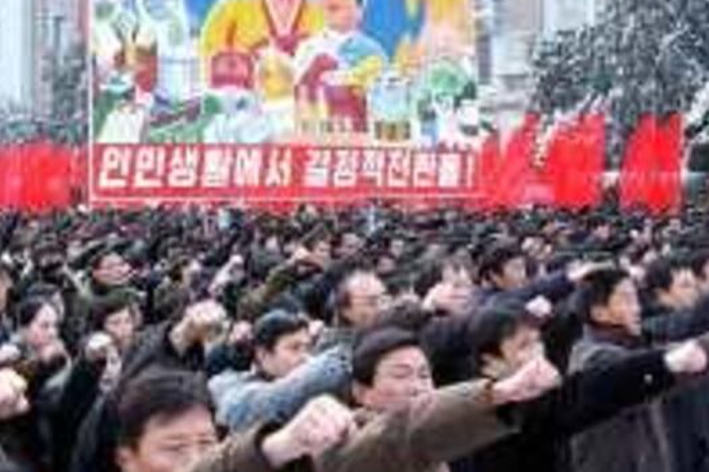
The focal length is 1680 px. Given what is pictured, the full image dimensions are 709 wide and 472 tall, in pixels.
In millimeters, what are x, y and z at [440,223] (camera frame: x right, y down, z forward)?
(742, -105, 14505)

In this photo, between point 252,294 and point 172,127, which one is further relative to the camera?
point 172,127

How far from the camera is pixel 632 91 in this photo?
95.5 feet

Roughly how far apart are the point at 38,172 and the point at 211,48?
663 centimetres

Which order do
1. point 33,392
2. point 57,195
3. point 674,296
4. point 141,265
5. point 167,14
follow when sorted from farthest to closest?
1. point 57,195
2. point 167,14
3. point 141,265
4. point 674,296
5. point 33,392

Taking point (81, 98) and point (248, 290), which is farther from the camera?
point (81, 98)

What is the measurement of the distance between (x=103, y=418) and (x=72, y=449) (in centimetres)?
57

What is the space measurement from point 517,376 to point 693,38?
26783 mm

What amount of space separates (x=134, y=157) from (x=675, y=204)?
6.61m

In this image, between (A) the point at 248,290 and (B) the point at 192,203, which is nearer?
(A) the point at 248,290

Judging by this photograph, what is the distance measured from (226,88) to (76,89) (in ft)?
81.1

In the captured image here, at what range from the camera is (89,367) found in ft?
13.5

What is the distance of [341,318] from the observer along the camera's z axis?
576 centimetres

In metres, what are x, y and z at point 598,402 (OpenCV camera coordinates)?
(0.51, 0.35, 3.51)

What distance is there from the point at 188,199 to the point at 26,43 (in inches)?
1336

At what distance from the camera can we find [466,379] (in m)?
4.77

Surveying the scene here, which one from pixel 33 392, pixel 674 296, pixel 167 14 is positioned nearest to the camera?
pixel 33 392

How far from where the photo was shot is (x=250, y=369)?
4.74 meters

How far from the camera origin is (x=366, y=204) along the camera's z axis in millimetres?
18237

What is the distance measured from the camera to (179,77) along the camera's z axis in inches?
610

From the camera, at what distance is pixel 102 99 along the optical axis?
575 inches

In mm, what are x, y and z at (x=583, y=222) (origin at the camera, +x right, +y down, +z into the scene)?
(1914, -113, 14019)

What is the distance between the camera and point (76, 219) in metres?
14.8
